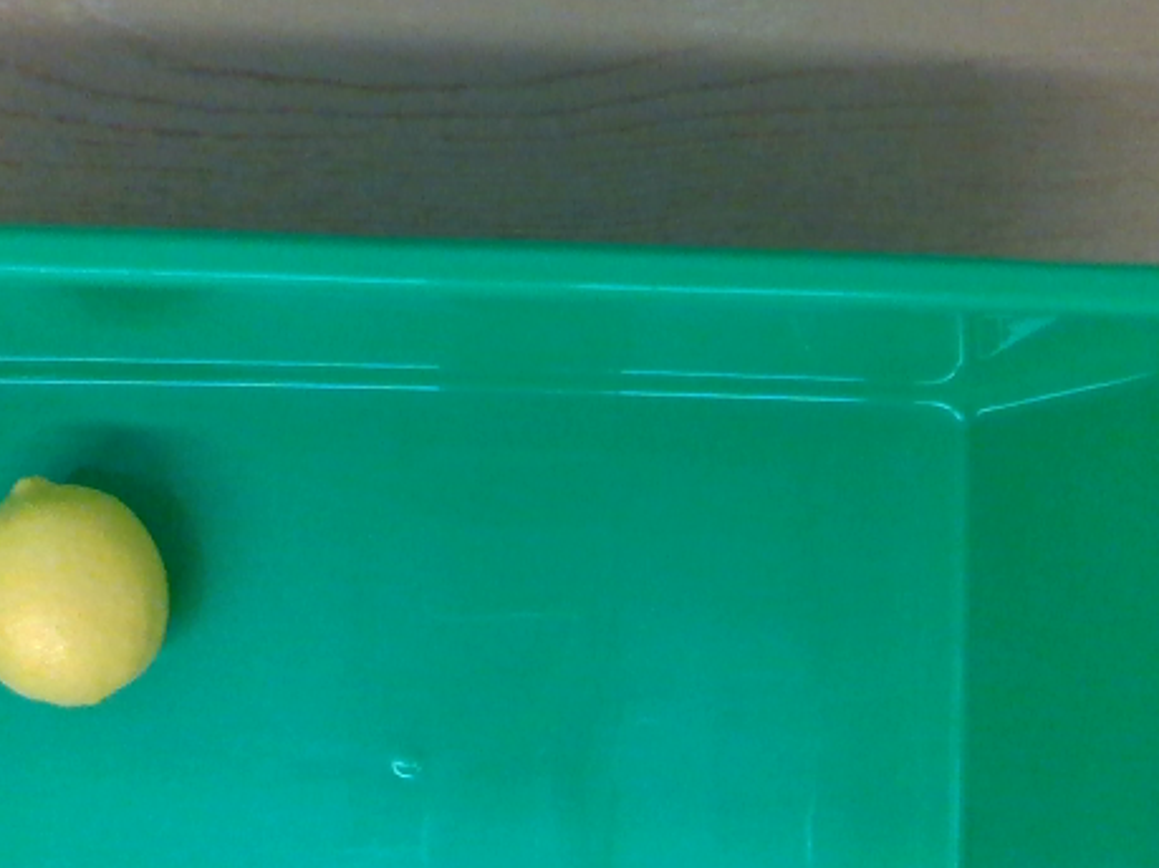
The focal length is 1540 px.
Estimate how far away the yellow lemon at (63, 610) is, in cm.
42.3
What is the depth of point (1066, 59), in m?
0.484
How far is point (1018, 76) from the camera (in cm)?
48.3
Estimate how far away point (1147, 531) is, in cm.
37.9
